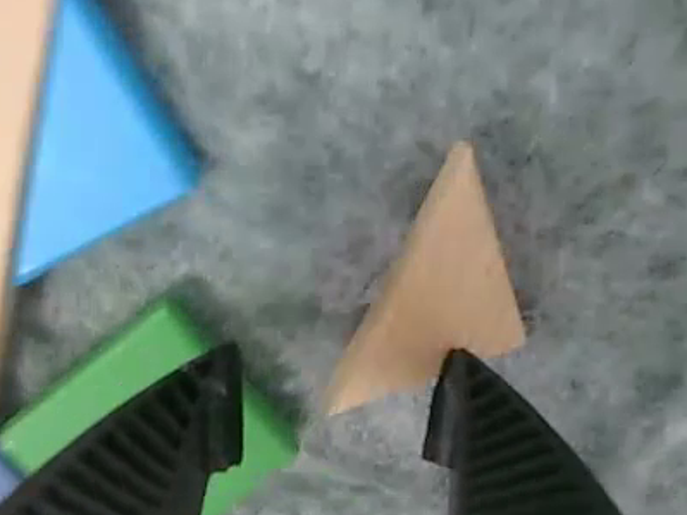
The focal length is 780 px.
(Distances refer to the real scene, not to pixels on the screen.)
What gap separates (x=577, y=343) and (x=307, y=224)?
5.0cm

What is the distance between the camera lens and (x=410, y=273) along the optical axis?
118 mm

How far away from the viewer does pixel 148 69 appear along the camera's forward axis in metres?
0.114

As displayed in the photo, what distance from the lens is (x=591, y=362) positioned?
136mm

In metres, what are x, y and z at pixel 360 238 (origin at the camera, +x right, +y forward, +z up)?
(0.003, 0.126, 0.003)

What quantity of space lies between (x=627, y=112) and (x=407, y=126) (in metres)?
0.033

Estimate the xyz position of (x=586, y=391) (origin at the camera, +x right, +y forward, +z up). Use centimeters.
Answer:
(4.1, 13.8, -2.3)

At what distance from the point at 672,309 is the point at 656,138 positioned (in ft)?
0.096

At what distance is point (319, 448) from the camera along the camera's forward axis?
0.141 m

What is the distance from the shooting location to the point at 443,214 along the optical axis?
0.118 meters

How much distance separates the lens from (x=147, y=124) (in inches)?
4.29

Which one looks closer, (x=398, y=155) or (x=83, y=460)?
(x=83, y=460)

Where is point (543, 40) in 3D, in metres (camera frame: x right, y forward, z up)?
(0.029, 0.116, 0.032)

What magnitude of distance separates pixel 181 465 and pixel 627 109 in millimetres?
82

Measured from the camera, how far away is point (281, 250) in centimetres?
12.6

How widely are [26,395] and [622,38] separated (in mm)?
111

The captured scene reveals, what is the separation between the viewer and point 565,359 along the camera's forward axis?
0.446 ft

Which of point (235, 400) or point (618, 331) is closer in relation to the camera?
point (235, 400)

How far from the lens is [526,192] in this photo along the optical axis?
12.5 centimetres

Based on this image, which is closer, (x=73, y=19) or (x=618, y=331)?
(x=73, y=19)

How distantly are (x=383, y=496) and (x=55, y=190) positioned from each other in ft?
0.261
